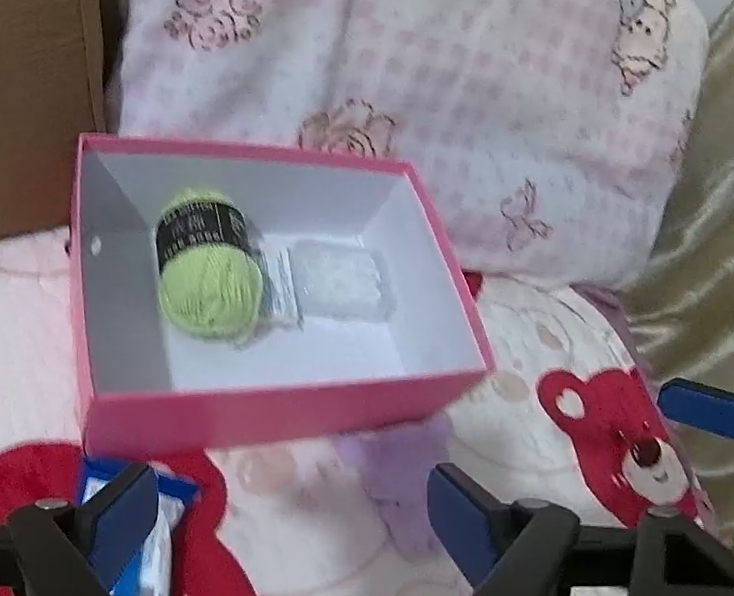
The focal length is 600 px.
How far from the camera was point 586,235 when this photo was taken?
0.644 m

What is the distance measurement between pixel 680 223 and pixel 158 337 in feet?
2.890

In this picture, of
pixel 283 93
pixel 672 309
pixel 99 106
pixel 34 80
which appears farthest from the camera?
pixel 672 309

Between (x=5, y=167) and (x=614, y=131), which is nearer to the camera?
(x=5, y=167)

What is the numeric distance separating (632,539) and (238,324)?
37.7 centimetres

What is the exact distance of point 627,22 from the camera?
53.8 cm

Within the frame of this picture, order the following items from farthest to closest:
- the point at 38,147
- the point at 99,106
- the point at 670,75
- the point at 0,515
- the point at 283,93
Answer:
the point at 670,75 → the point at 283,93 → the point at 99,106 → the point at 38,147 → the point at 0,515

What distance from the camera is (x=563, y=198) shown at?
0.615 meters

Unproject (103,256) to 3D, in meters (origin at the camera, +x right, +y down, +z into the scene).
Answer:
(-0.215, -0.036, 0.463)

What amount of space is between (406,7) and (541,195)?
245mm

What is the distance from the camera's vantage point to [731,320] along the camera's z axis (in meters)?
0.849

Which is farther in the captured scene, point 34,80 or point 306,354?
point 306,354

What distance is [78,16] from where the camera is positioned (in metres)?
0.360

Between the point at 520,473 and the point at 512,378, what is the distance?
10.1 centimetres

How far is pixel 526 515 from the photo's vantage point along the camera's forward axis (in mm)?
104

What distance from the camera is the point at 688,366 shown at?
90.2 cm

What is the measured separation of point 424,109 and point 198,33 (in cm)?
21.0

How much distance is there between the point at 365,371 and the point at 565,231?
0.282 m

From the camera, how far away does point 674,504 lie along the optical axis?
0.581 metres

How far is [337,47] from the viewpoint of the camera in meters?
0.455

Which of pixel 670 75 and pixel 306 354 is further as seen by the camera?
pixel 670 75

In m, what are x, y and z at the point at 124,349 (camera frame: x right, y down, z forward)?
(-0.182, 0.038, 0.428)

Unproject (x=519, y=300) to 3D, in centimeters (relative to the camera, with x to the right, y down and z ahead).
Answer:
(17.0, 0.2, 65.9)
